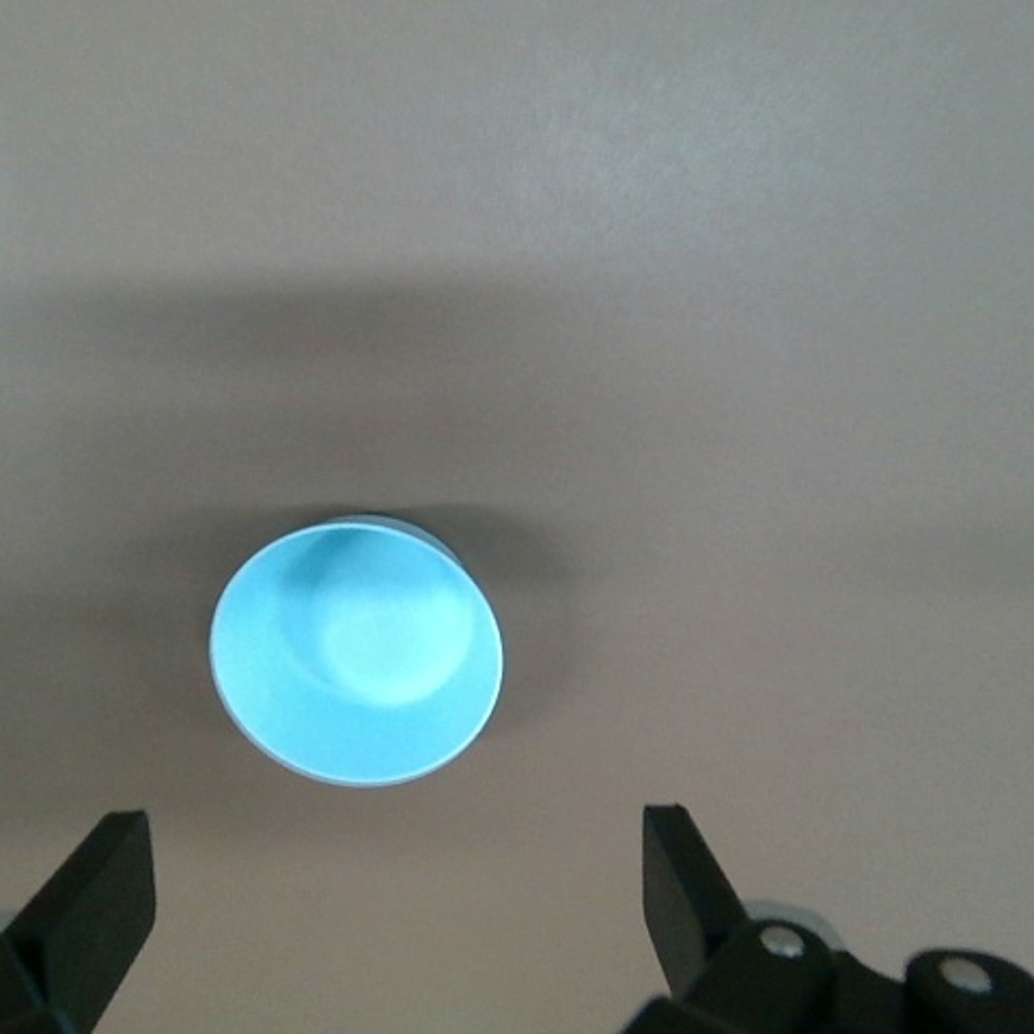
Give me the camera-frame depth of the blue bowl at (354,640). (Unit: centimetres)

38.5 centimetres

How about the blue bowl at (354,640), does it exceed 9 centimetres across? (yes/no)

yes

